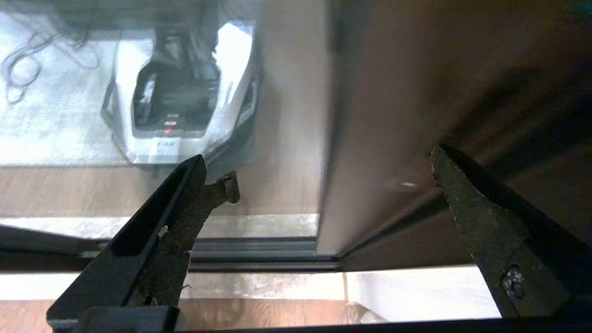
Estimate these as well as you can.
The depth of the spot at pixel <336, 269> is 106.8 cm.
